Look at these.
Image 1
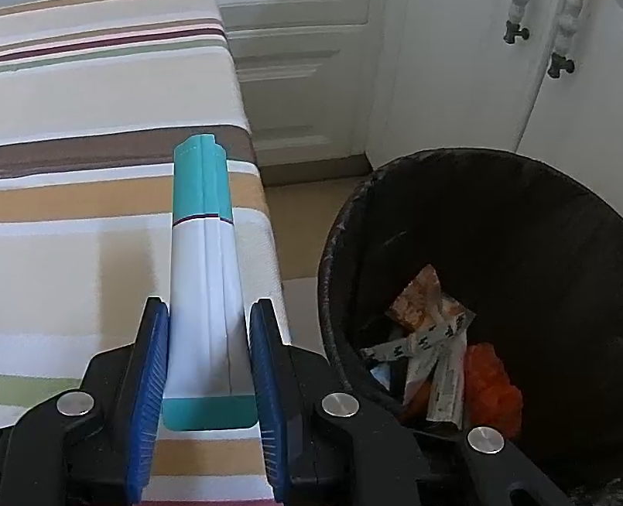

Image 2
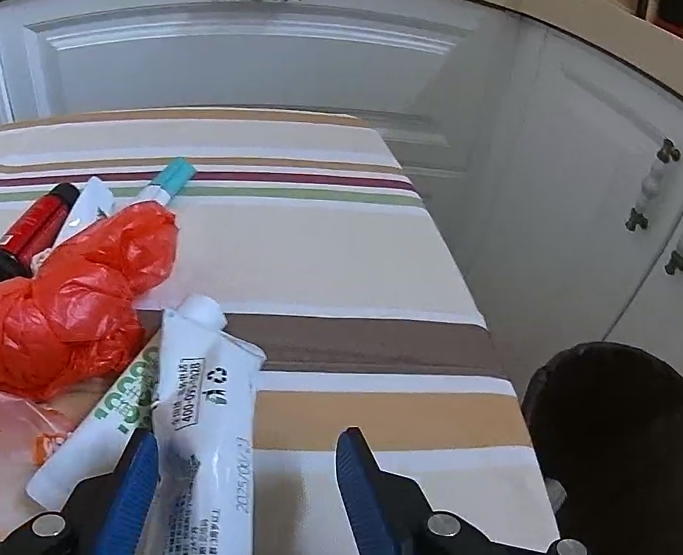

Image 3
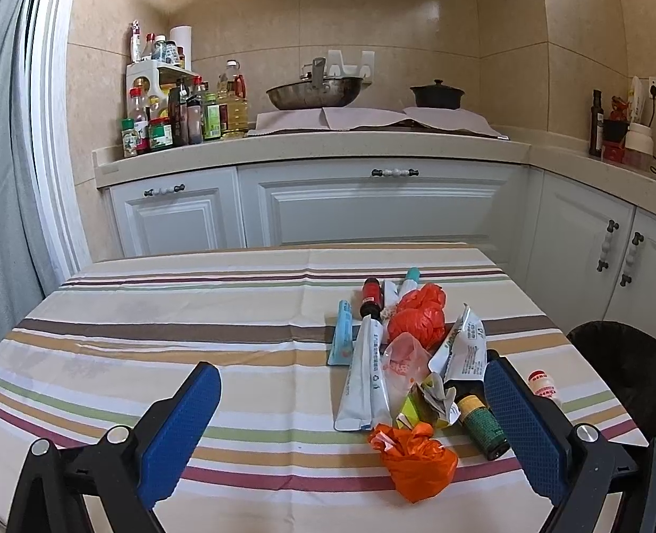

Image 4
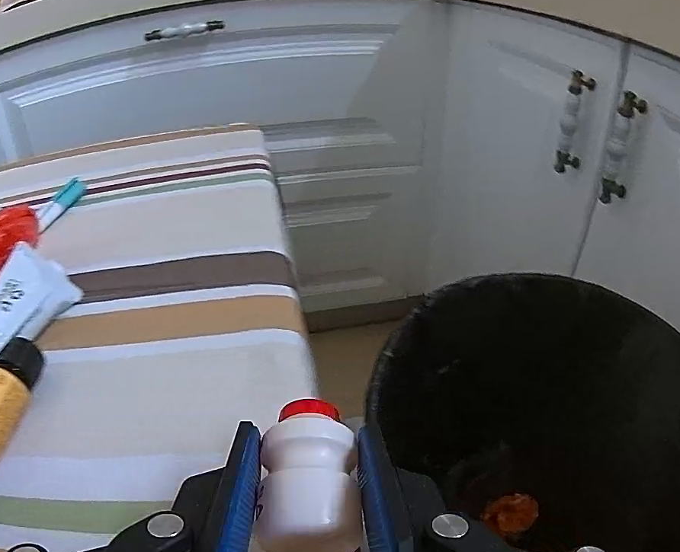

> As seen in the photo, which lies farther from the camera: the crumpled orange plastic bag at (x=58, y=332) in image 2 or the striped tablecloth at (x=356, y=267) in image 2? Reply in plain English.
Looks like the striped tablecloth.
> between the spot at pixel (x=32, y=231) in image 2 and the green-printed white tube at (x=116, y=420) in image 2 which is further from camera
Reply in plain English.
The spot at pixel (x=32, y=231) in image 2, by depth.
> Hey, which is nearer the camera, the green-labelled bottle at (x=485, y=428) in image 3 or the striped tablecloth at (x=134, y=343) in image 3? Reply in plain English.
The green-labelled bottle is closer.
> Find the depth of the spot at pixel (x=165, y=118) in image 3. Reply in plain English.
The spot at pixel (x=165, y=118) in image 3 sits about 75.0 cm away.
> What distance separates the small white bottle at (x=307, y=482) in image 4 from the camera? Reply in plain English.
I'd say 10.1 cm.
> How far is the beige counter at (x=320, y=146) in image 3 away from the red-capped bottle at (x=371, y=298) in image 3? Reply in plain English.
Estimated: 50.8 cm.
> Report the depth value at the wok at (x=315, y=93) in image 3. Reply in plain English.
Looks like 86.3 cm.
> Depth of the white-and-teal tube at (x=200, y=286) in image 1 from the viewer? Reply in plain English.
The depth is 12.2 cm.
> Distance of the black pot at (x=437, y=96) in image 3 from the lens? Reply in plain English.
93.8 cm or so.
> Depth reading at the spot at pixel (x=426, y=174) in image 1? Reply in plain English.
34.8 cm or so.
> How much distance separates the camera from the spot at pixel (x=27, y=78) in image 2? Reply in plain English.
Roughly 51.0 cm.
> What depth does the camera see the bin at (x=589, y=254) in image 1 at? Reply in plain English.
The bin at (x=589, y=254) in image 1 sits about 34.7 cm away.
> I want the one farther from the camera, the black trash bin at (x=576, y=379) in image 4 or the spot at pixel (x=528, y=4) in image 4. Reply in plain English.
The spot at pixel (x=528, y=4) in image 4 is the farther one.
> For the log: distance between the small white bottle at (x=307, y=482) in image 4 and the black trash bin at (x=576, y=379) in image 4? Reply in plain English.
I'd say 32.9 cm.
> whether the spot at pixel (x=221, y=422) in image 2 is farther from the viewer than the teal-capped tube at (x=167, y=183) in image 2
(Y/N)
N
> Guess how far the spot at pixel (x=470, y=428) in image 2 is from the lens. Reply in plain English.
Roughly 15.6 cm from the viewpoint.
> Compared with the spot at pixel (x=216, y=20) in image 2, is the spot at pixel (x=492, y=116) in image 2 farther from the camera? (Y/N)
Y
